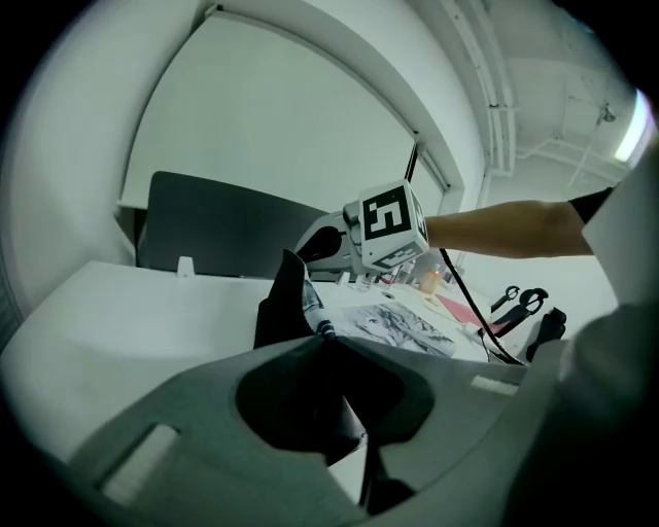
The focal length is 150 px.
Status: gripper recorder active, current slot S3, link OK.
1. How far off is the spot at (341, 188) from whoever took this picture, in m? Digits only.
0.671
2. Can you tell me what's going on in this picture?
A wide-angle gripper camera looks over a white table with a black-and-white picture, scissors and small items, while a person's arm reaches in with a device bearing a marker cube.
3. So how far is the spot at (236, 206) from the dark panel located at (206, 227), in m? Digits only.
0.092
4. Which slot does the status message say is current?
S3
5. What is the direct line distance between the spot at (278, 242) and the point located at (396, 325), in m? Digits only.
0.442
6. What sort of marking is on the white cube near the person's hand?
Black-and-white square marker patterns
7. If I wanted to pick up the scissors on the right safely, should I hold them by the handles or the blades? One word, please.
Handles
